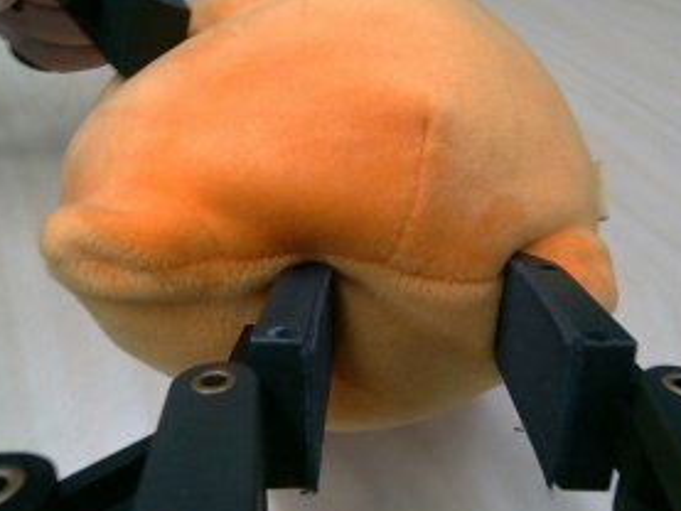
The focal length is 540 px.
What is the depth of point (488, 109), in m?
0.11
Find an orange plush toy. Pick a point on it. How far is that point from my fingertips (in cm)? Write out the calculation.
Where the fingertips would meet: pixel (405, 294), depth ≈ 11.2 cm
Orange plush toy: pixel (342, 136), depth ≈ 10.3 cm
Ahead = object depth - fingertip depth = 10.3 - 11.2 = -0.9 cm
Right of the fingertips ≈ -1.3 cm
Down from the fingertips ≈ -3.1 cm
Distance = √(ahead² + right² + down²) = √((-0.9)² + (-1.3)² + (-3.1)²) = 3.5 cm
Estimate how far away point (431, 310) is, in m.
0.10
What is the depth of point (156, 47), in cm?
10.7
